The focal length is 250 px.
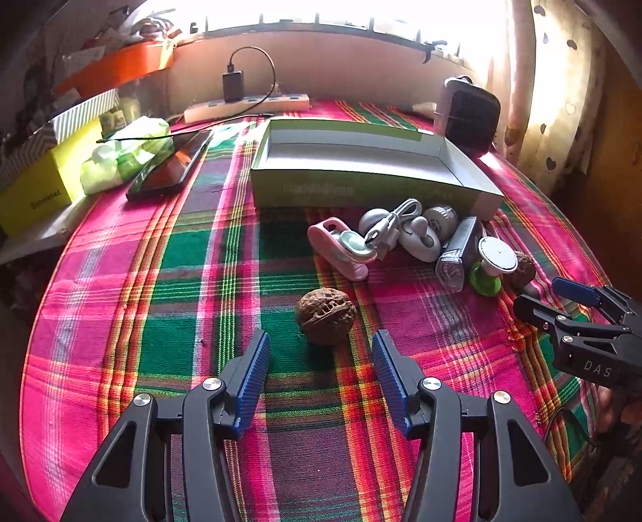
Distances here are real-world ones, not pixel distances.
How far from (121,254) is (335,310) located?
0.178 metres

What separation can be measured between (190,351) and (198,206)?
0.133 m

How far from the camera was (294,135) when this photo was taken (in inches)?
10.77

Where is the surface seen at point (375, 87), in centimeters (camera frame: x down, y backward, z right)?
(-49.1, -51.0, 14.6)

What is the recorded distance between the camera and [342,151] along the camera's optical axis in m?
0.274

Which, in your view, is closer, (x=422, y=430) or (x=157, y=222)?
(x=422, y=430)

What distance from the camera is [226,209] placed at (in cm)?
19.4

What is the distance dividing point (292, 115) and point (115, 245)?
36.5cm

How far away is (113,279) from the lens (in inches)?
5.48

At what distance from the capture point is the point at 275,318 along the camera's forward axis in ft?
0.442

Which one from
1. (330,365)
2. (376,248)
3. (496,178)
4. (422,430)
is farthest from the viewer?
(496,178)

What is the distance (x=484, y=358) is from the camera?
0.401 ft

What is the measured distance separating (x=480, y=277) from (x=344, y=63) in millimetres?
613

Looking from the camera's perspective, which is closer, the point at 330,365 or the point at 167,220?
the point at 330,365

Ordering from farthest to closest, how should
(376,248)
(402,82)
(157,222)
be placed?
(402,82)
(157,222)
(376,248)

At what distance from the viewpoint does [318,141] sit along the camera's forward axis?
282 mm

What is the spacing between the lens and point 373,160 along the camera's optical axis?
0.873 feet

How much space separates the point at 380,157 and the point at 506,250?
7.63 inches

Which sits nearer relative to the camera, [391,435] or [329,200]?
[391,435]

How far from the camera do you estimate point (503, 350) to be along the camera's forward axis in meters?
0.126

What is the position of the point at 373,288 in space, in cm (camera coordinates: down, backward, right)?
(0.9, -15.2, 3.3)

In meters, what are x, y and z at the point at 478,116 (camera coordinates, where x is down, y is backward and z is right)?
(-0.255, -0.281, 0.258)

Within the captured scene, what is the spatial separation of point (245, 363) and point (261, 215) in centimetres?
13.0
